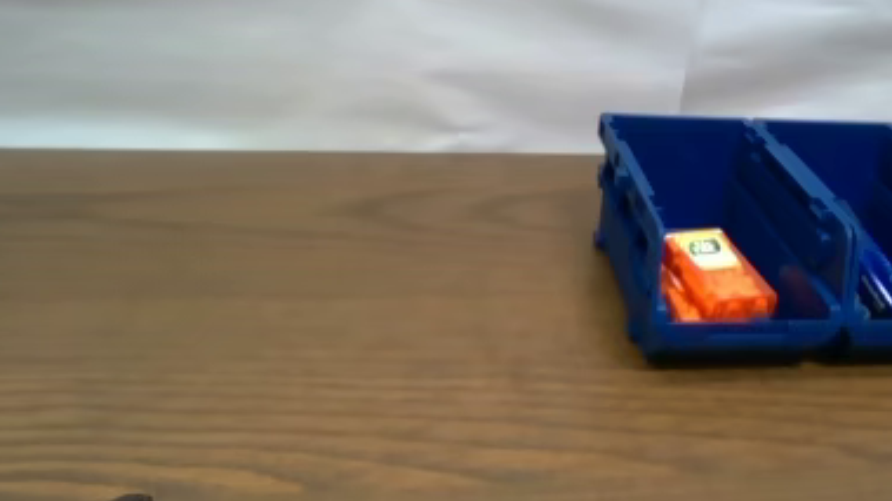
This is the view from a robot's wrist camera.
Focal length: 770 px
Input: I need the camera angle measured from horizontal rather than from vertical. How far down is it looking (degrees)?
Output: 31
